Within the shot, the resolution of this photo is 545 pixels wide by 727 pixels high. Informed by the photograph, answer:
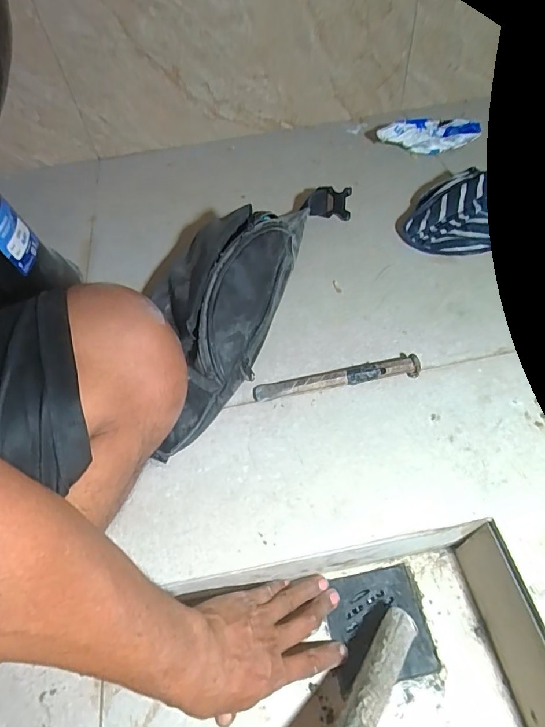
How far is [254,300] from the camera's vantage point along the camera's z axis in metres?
0.492

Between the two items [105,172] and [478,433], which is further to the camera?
[105,172]

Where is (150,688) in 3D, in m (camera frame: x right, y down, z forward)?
(-0.083, 0.221, 0.291)

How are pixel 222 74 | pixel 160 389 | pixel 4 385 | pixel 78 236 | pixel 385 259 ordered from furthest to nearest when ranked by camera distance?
1. pixel 222 74
2. pixel 78 236
3. pixel 385 259
4. pixel 160 389
5. pixel 4 385

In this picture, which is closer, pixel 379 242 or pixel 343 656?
pixel 343 656

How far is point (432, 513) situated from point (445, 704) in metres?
0.189

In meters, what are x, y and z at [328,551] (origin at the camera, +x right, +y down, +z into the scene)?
(0.052, 0.174, 0.395)

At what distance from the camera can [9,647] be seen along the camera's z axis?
0.751ft

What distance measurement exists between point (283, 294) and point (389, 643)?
0.400m

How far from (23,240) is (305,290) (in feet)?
1.168

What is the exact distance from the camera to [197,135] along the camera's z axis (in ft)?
2.736

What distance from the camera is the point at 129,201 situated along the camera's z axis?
76.1cm

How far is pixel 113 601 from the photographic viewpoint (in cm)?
26.4

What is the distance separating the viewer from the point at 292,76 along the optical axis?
0.794 m

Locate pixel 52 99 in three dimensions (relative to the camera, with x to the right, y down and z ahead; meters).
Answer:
(-0.384, -0.461, 0.748)

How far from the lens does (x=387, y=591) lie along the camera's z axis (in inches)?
18.70

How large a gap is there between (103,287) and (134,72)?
1.864 ft

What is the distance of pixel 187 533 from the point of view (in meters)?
0.408

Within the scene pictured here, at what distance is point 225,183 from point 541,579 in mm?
727

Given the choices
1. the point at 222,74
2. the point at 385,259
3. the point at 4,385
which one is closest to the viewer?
the point at 4,385

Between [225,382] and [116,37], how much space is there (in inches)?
25.04

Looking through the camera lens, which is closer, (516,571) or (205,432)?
(516,571)

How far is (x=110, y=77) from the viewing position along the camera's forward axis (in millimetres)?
735
